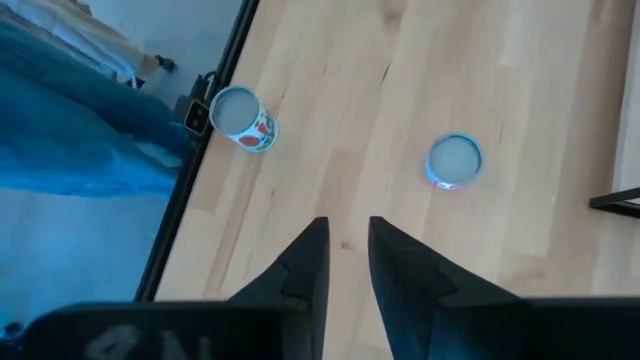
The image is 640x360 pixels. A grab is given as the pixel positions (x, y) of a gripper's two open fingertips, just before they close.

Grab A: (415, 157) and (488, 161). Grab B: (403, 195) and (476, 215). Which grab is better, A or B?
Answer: A

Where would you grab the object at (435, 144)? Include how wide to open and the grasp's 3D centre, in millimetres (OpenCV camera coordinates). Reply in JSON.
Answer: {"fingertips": [[422, 146], [482, 183]], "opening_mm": 86, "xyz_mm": [169, -17, 411]}

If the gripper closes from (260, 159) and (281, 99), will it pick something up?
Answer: No

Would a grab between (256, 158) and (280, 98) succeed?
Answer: No

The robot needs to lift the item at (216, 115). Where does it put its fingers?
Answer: [[223, 143], [267, 96]]

